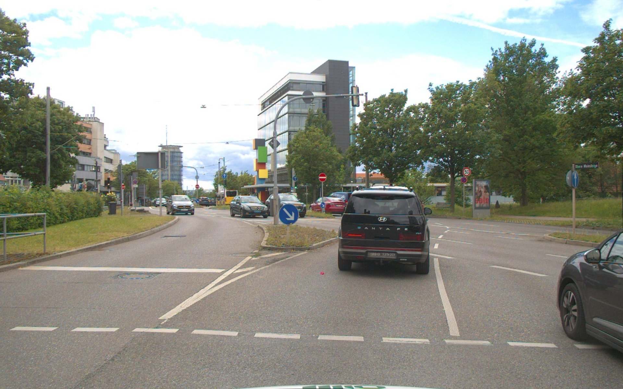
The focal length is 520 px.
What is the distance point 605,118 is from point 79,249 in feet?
79.4

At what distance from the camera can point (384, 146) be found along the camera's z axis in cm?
4626

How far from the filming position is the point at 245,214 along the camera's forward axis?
1354 inches

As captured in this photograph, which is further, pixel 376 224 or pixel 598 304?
pixel 376 224

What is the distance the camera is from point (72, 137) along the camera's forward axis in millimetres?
51759

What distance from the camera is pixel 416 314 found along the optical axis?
289 inches

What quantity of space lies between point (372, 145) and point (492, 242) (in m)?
25.7

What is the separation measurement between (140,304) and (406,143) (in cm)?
3887

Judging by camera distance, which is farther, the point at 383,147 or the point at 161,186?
the point at 383,147

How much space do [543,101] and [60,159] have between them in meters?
42.2

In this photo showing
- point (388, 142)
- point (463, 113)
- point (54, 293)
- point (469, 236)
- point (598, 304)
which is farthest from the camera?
point (388, 142)

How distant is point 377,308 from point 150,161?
23.2 m

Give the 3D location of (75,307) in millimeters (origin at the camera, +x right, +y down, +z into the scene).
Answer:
(-3453, 1589, 7486)

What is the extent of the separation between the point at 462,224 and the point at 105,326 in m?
26.4

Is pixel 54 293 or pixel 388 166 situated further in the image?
pixel 388 166

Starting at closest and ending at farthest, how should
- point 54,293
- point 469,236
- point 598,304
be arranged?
point 598,304, point 54,293, point 469,236

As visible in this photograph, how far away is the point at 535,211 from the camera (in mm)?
39797

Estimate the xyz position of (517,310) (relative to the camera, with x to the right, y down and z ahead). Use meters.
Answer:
(2.98, 1.68, 7.78)

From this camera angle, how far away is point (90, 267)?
1180cm

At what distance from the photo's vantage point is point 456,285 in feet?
32.3

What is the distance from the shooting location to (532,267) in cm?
1273

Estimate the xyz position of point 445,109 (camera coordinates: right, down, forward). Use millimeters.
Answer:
(9409, -5727, 38189)

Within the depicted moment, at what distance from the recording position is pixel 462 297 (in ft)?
28.6
